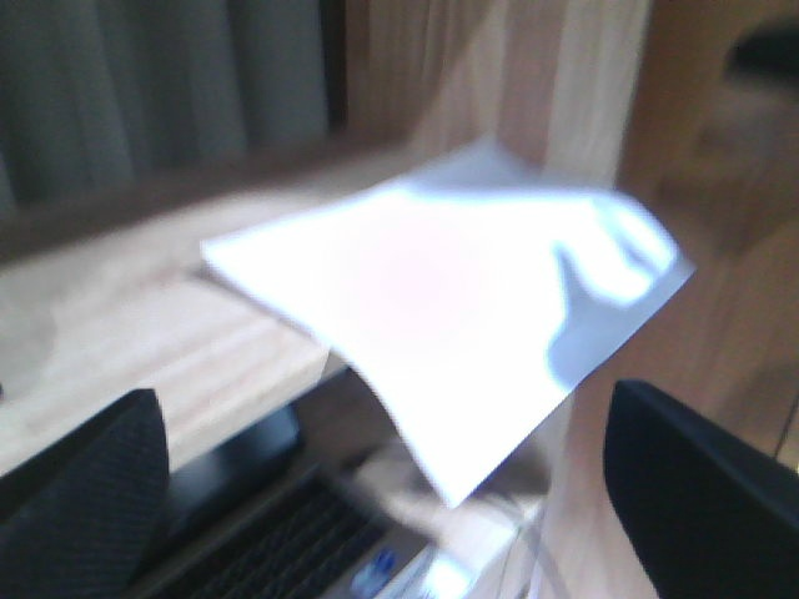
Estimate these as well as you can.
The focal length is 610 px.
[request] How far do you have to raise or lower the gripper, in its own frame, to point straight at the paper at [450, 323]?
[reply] 3.5 in down
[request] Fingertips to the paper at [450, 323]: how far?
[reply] ~9.5 in
